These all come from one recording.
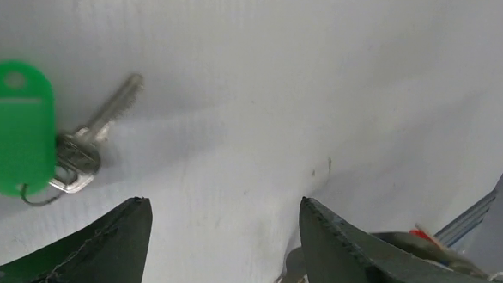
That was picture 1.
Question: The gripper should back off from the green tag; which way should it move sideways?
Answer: right

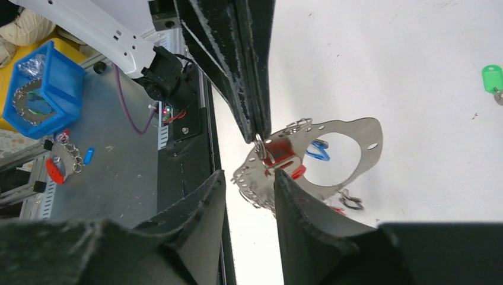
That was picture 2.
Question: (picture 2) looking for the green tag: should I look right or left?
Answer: right

